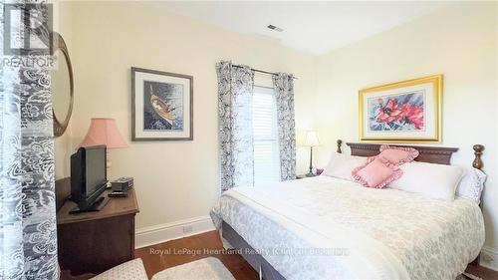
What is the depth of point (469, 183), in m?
2.275
